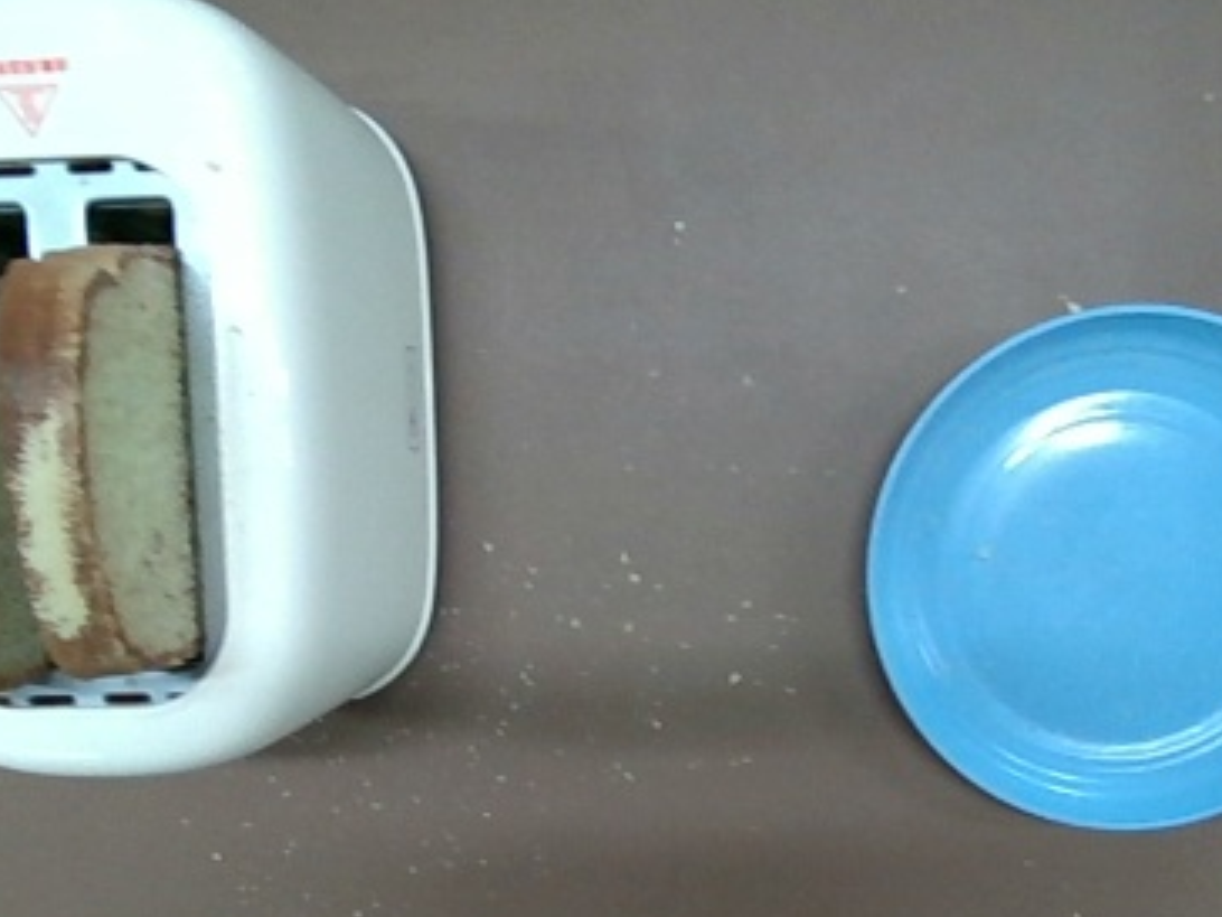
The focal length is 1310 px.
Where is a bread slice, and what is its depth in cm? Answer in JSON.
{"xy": [88, 334], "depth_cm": 28.9}
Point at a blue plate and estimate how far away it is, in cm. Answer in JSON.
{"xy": [1133, 535], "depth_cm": 50.3}
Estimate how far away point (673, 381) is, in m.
0.51
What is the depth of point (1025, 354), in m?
0.48
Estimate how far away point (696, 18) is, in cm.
49.0
